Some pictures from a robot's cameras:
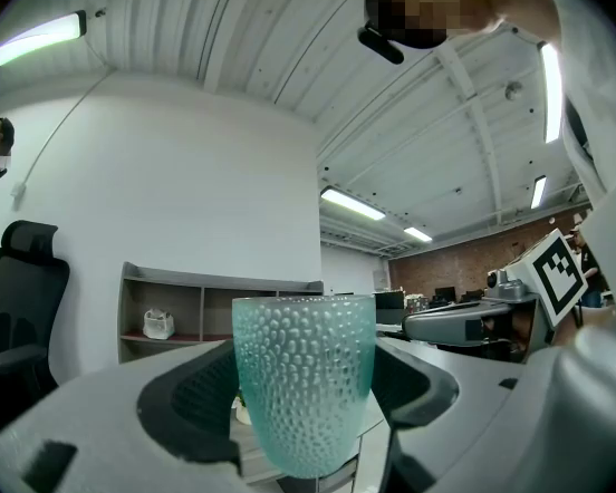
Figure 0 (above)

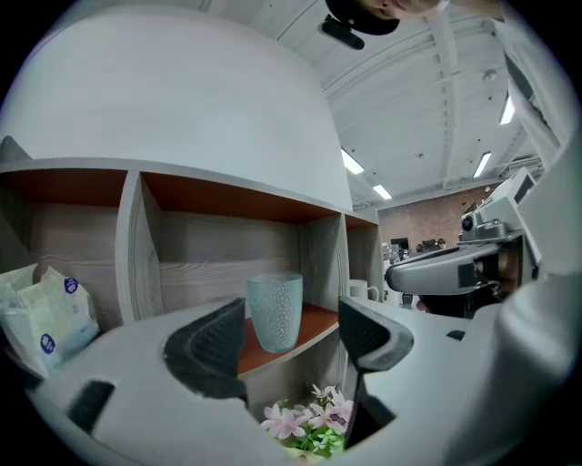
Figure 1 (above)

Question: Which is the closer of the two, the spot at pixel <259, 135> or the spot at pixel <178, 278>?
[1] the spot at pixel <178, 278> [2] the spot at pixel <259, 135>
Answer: 1

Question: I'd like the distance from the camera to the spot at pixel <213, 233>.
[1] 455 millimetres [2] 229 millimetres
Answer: 2

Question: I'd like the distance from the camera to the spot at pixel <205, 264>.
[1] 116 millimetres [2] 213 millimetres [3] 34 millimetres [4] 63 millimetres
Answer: 2

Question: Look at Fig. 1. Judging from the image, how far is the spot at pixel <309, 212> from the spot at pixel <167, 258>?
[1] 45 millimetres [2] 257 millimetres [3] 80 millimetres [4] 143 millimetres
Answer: 2

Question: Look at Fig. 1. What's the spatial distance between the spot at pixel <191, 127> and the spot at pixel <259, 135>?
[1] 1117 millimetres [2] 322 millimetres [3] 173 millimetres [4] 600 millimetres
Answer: 3

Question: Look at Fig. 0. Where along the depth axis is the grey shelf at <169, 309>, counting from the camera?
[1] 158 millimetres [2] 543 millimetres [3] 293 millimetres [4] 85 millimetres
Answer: 2

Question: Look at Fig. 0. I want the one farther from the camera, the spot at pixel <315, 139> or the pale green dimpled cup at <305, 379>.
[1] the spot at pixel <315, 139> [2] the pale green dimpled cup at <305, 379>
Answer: 1

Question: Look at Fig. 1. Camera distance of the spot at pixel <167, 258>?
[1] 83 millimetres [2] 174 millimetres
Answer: 2

